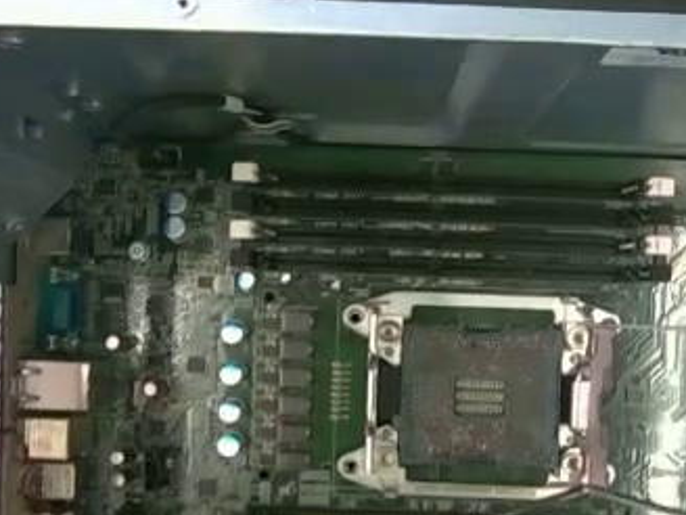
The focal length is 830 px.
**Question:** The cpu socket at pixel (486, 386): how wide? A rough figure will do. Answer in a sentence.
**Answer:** To grasp the cpu socket at pixel (486, 386), the gripper must open about 8 centimetres.

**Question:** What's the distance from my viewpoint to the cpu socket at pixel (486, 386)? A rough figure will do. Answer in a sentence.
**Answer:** Seen from the camera, the cpu socket at pixel (486, 386) lies at a depth of 31 centimetres.

